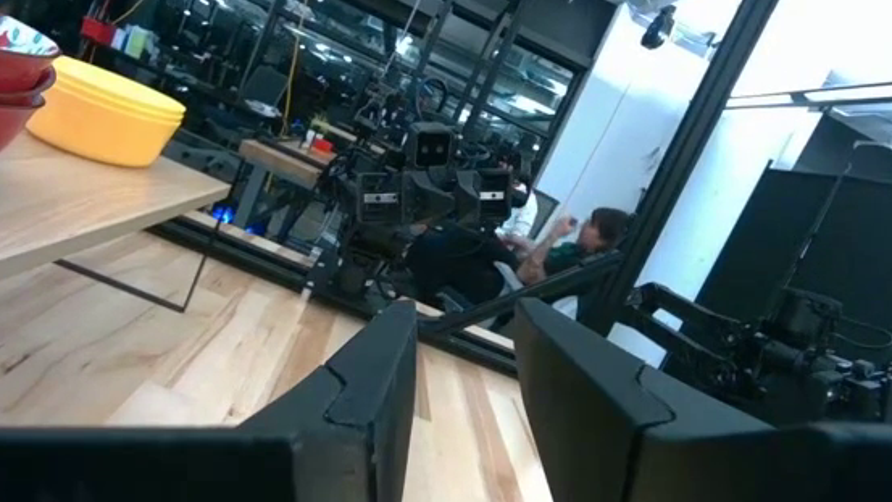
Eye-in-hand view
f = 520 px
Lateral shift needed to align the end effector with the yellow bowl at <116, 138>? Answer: Left 25.1 centimetres
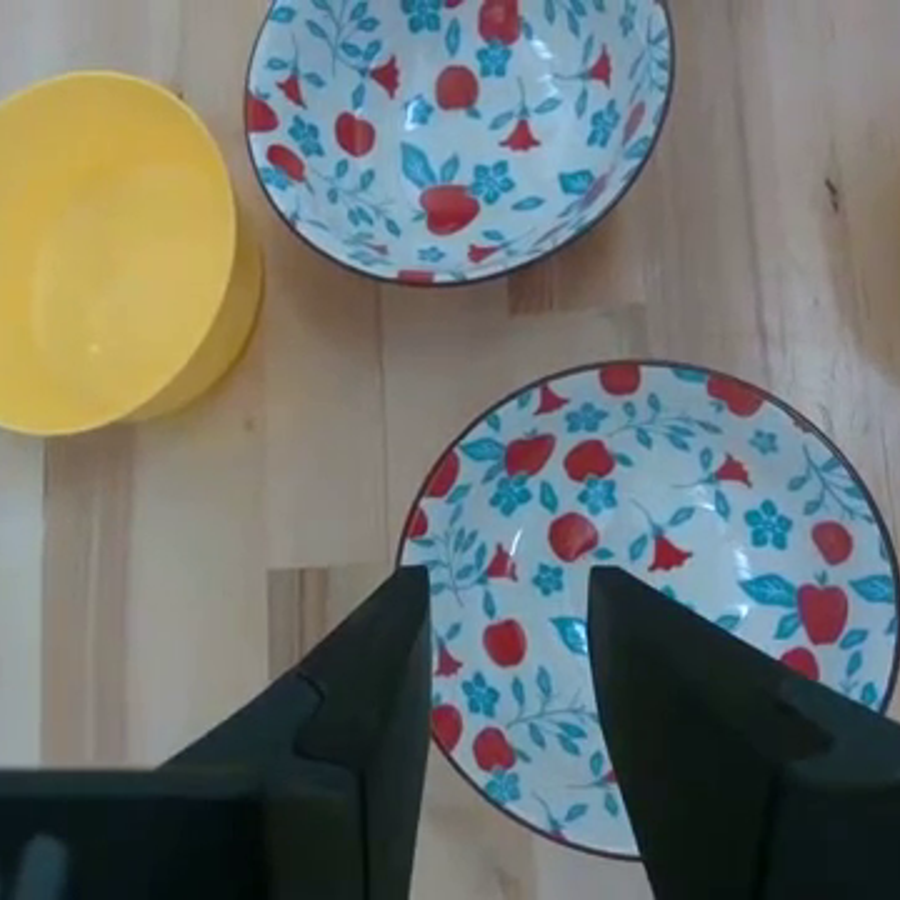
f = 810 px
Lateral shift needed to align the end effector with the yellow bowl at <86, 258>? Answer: Left 14.1 centimetres
